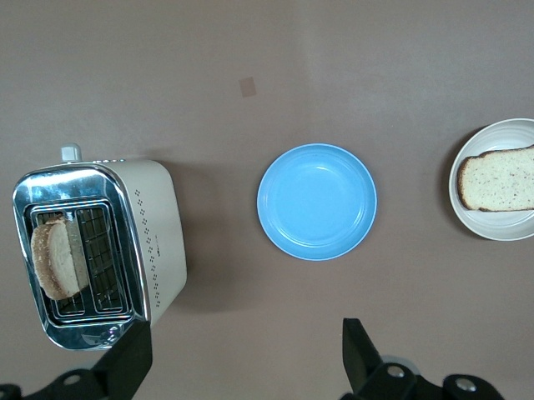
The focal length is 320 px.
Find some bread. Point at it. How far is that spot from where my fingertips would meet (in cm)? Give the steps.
Where the fingertips would meet: pixel (249, 325), depth ~ 16.4 cm
Bread: pixel (496, 179), depth ~ 52.3 cm
Ahead = object depth - fingertip depth = 52.3 - 16.4 = 35.9 cm
Right of the fingertips ~ 38.0 cm
Down from the fingertips ~ -10.2 cm
Straight-line distance = sqrt(ahead**2 + right**2 + down**2) = sqrt(35.9**2 + 38.0**2 + (-10.2)**2) = 53.3 cm
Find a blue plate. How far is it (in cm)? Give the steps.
Location: (318, 192)
Opposite edges: (275, 160), (358, 243)
Span in the image = sqrt((358 - 275)**2 + (243 - 160)**2) = 117 px
True span ~ 20.1 cm
Distance from the camera = focal length * true span / span in the image = 320 * 20.1 / 117 = 55.0 cm
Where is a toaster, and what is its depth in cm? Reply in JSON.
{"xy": [119, 202], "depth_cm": 39.6}
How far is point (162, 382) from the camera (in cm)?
64.0
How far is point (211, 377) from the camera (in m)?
0.633
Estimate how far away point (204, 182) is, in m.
0.570
